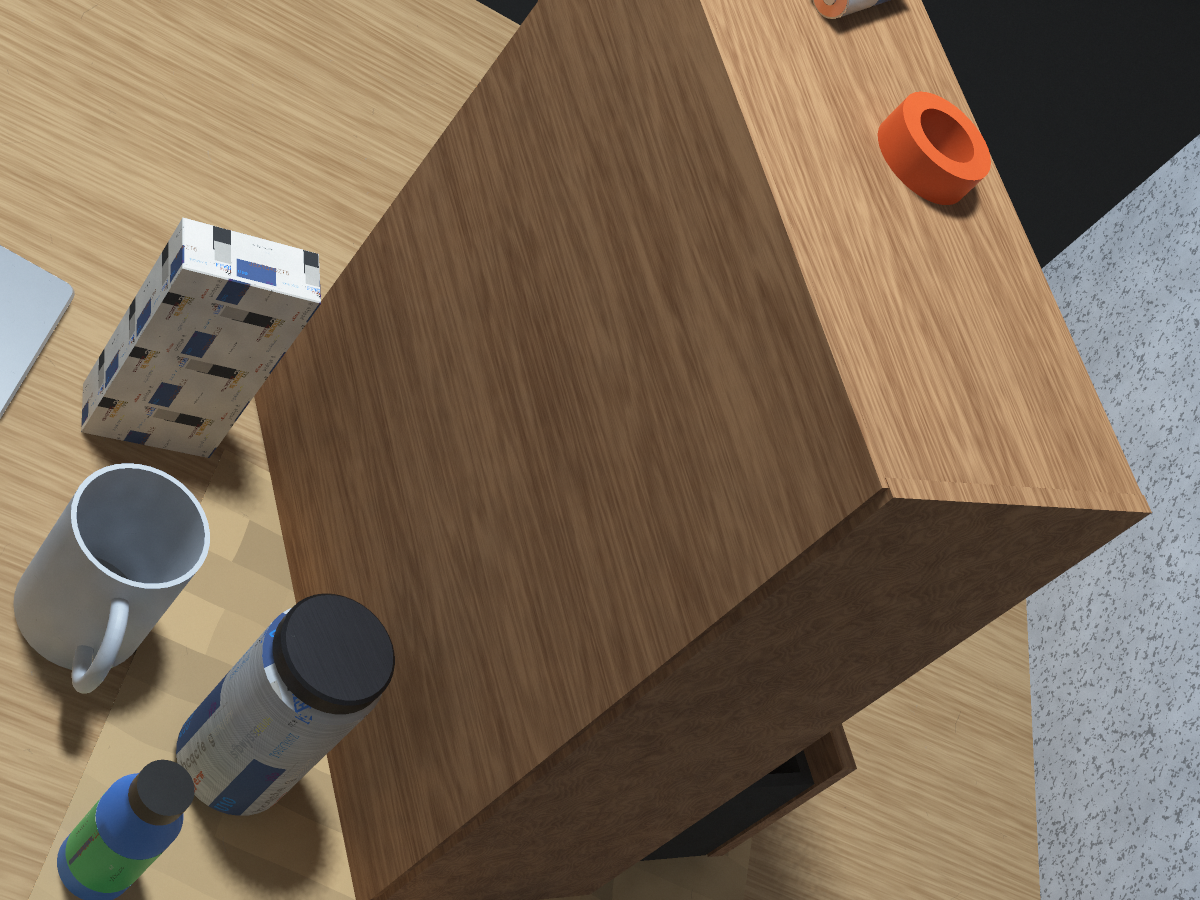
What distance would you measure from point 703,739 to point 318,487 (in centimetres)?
32.6

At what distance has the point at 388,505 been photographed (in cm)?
106.1

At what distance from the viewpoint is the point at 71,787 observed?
3.317ft

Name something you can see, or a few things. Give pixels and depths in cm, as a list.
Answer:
- box [200, 339]: 107.1 cm

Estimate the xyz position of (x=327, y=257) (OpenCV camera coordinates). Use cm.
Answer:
(-19.6, -13.9, 132.5)

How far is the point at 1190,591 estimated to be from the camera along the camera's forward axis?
4.474ft

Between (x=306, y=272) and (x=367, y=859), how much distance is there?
340 mm

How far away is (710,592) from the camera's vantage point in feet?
2.667

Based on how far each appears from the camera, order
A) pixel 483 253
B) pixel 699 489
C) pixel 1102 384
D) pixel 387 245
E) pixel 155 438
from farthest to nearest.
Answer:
pixel 1102 384 → pixel 155 438 → pixel 387 245 → pixel 483 253 → pixel 699 489

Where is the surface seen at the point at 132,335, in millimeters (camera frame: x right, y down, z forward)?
(-274, -67, 1077)

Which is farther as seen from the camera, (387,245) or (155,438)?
(155,438)

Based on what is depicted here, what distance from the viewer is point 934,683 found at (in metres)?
1.428

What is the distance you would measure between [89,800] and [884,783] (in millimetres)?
592

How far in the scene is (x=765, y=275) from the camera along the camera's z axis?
795mm

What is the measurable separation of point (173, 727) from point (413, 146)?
55.6cm

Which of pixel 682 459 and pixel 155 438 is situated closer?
pixel 682 459

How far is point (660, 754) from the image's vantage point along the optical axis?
94.0cm

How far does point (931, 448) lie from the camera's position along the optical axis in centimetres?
75.8
